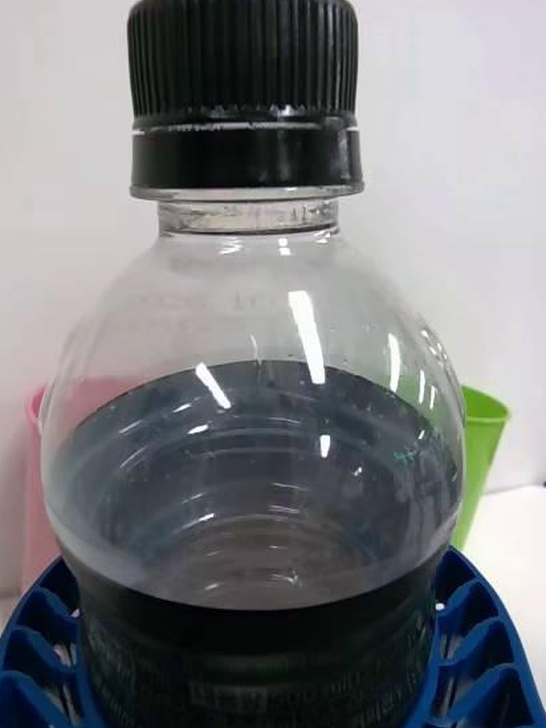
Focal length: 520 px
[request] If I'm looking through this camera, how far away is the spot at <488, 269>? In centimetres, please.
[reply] 70
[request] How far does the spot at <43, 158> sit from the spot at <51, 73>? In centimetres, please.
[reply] 6
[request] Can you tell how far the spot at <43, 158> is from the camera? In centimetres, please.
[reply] 39
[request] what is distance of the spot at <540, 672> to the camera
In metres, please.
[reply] 0.52
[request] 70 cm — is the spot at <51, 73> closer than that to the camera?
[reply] Yep.
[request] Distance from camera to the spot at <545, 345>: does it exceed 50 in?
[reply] Nope.
